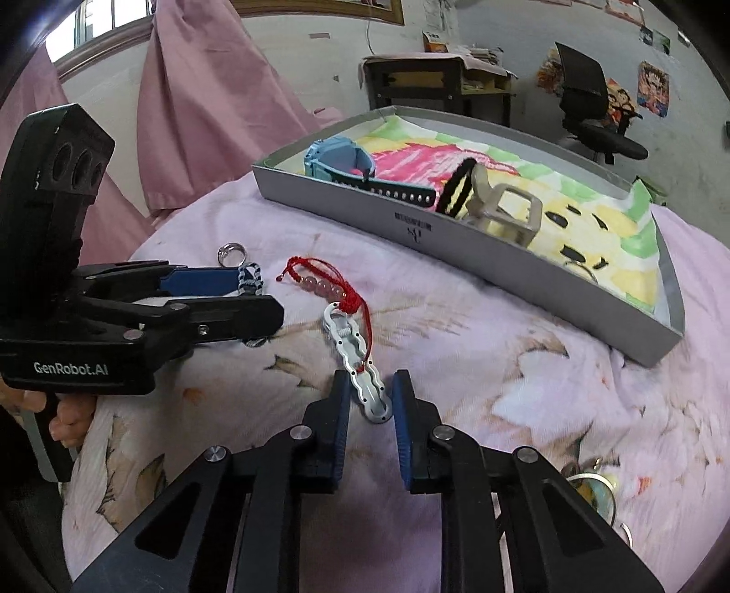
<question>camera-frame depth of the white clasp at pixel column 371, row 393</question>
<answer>10.8 cm</answer>
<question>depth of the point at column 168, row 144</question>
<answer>41.4 cm</answer>
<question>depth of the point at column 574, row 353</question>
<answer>10.7 cm</answer>
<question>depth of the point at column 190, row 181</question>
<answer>47.6 cm</answer>
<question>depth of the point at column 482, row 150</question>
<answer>27.9 cm</answer>
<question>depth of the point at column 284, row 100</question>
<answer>48.1 cm</answer>
